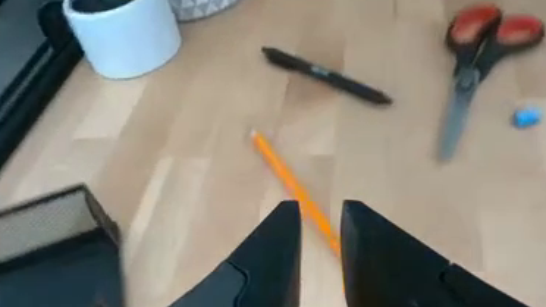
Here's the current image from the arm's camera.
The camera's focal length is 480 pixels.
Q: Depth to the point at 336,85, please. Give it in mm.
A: 410 mm
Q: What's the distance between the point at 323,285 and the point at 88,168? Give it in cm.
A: 22.4 cm
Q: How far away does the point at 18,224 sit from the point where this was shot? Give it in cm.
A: 31.0 cm
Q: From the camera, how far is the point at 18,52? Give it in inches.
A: 91.6 in
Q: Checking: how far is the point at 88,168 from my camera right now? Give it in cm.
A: 39.6 cm
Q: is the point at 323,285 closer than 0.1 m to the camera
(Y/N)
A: N
